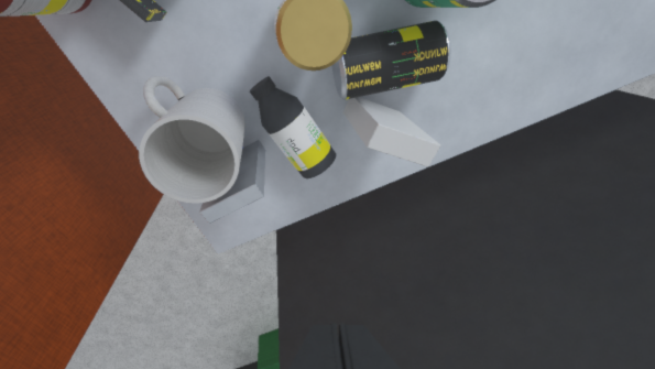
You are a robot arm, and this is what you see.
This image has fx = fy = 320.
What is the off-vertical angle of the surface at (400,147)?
90°
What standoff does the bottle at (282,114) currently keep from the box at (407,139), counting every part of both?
36 millimeters
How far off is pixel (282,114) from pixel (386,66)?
126 millimeters
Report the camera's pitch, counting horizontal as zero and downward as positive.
60°
